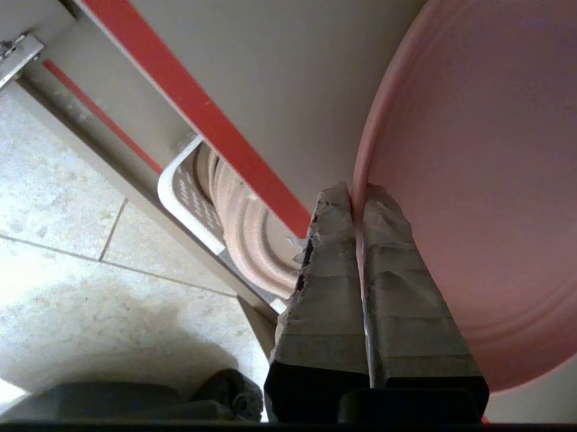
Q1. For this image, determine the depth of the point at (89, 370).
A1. 630 mm

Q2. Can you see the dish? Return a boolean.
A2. true

